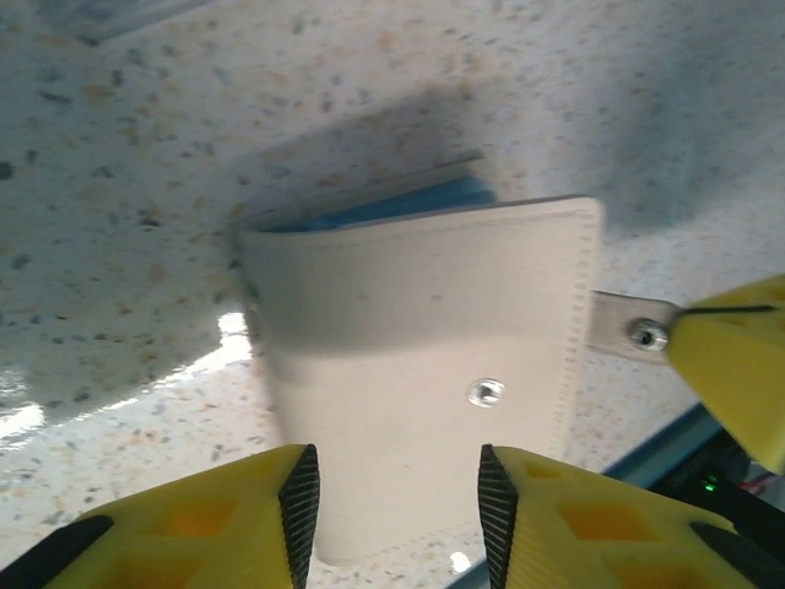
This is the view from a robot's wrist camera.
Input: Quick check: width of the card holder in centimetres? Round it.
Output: 8 cm.
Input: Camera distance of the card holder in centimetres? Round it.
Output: 11 cm.
